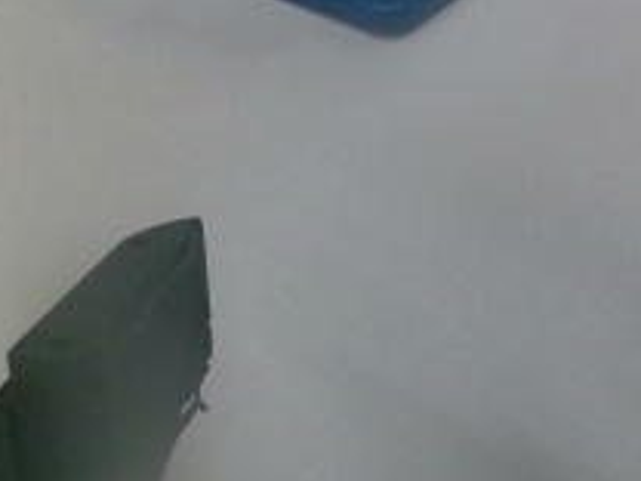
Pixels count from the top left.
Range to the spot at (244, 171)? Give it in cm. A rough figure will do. 20
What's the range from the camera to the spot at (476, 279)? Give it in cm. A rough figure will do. 16
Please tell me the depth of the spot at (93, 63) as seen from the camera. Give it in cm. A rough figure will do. 24
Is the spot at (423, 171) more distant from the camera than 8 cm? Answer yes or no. yes
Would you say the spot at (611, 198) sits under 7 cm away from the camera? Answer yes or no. no
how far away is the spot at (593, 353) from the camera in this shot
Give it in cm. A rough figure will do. 15
